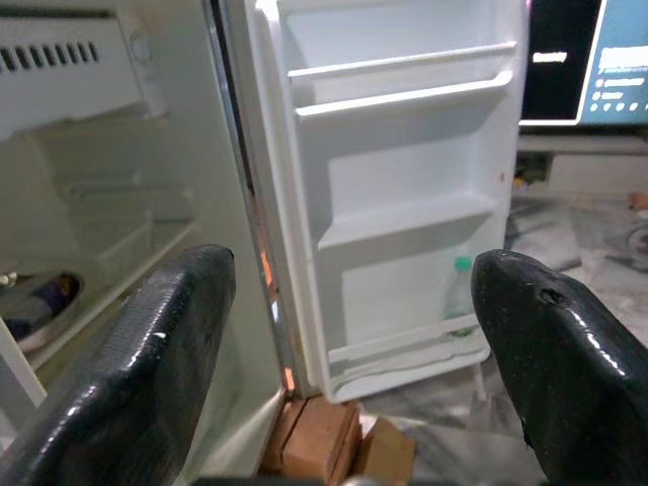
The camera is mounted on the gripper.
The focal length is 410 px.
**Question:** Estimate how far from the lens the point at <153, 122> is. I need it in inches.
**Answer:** about 23.9 inches

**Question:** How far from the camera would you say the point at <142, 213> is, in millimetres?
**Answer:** about 691 millimetres

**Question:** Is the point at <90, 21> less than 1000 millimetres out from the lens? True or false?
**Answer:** true

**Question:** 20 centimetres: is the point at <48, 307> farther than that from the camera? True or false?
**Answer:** true

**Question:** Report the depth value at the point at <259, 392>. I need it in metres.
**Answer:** about 0.861 metres

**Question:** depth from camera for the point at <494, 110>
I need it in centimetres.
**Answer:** about 62.3 centimetres

